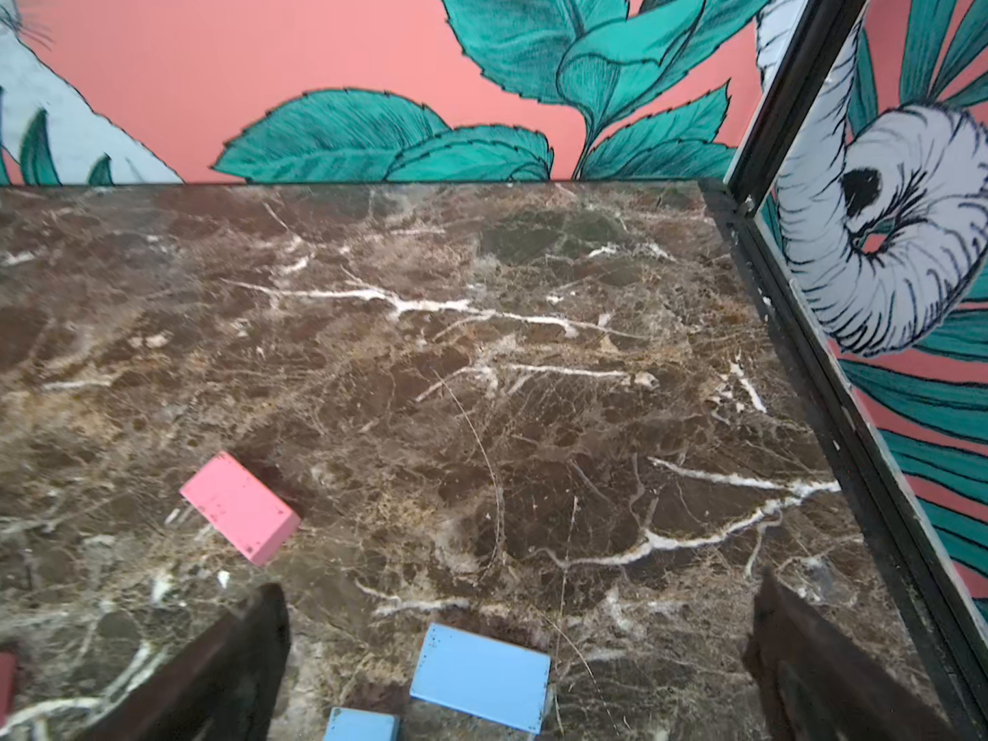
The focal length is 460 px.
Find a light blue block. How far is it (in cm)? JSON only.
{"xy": [479, 677], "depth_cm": 21.2}
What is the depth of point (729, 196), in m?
0.475
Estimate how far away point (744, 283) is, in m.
0.383
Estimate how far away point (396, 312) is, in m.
0.350
